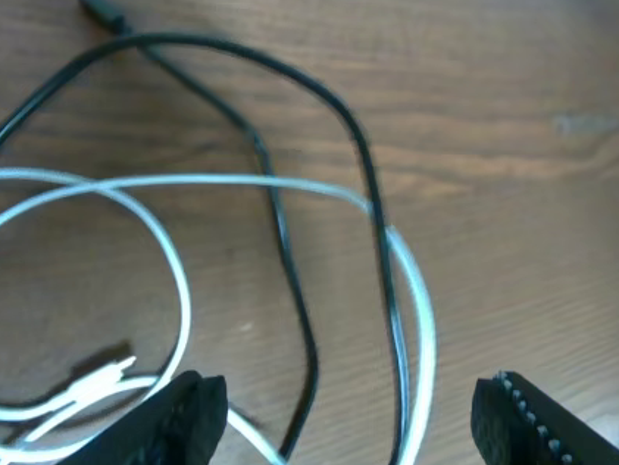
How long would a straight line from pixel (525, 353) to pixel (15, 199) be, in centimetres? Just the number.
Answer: 28.6
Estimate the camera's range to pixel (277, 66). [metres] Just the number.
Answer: 0.255
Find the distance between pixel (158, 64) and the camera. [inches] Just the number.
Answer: 9.0
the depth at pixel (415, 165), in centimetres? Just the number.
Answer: 28.3
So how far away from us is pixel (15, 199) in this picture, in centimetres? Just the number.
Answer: 19.7
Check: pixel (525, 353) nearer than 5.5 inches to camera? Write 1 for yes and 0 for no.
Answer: 0
